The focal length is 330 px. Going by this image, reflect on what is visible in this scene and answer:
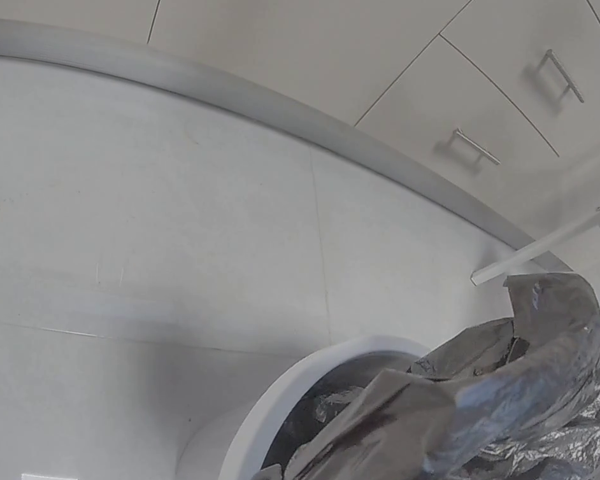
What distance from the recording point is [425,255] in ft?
2.46

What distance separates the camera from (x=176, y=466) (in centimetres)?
28.8

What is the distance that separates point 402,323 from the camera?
0.59 metres

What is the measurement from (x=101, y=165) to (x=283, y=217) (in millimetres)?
299

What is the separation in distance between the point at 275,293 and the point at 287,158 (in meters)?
0.30

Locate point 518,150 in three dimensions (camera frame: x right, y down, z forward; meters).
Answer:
(0.482, -0.214, 0.664)

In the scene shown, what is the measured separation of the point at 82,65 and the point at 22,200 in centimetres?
30.9

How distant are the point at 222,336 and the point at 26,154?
38.3cm

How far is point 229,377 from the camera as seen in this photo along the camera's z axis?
0.38 metres

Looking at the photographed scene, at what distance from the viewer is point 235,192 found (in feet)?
1.77

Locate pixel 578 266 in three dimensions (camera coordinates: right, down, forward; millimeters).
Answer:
(1129, 57, 1116)

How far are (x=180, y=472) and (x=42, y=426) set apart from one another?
0.513 feet

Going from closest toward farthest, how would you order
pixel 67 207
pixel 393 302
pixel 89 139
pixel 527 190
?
pixel 67 207 → pixel 89 139 → pixel 393 302 → pixel 527 190

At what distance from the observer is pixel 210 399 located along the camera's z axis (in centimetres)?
34.9

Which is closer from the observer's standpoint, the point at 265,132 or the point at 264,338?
the point at 264,338

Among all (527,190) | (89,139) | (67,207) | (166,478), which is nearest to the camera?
(166,478)

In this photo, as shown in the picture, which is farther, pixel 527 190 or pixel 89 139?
pixel 527 190

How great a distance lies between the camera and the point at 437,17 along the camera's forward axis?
44.3 cm

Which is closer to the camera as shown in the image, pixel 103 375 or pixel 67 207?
pixel 103 375

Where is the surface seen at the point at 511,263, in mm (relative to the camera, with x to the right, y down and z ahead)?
(520, 39, 737)

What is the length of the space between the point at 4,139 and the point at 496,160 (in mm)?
884

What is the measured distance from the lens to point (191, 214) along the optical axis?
472 mm

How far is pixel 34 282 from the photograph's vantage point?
310 millimetres
